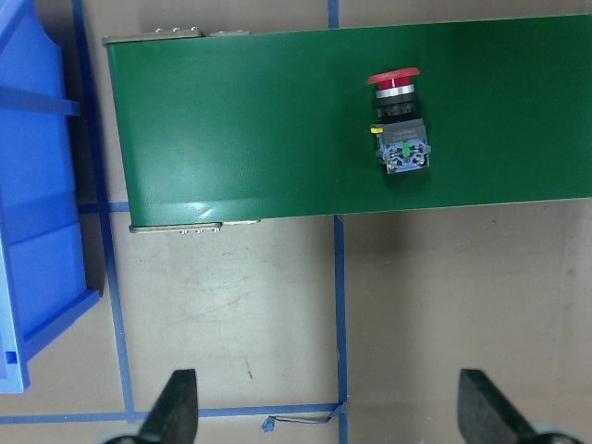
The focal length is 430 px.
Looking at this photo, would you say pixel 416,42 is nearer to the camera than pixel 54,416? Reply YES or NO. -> YES.
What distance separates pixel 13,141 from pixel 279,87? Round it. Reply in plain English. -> approx 21cm
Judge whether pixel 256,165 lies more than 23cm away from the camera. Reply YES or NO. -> YES.
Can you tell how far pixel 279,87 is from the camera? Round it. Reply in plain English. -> Roughly 35cm from the viewpoint.
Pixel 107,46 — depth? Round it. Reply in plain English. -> Approximately 34cm.
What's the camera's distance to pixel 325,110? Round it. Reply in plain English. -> Maybe 36cm.
